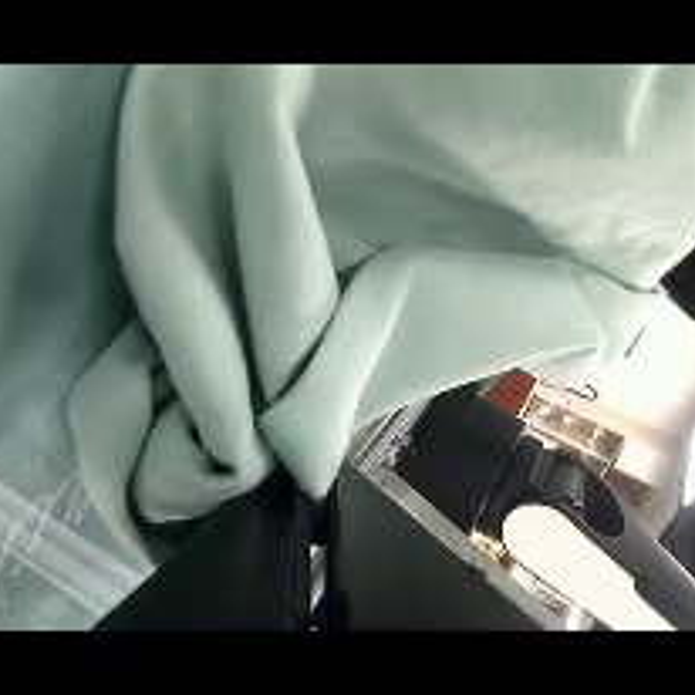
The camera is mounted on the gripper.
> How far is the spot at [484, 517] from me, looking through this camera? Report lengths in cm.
It's 57.7 cm away.
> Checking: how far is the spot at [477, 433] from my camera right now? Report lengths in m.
Around 0.600 m.
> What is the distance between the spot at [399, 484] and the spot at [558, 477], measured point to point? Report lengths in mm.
roughly 129 mm
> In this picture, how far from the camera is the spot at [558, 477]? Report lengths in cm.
Around 59.8 cm.
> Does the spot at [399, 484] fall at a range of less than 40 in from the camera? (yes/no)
yes
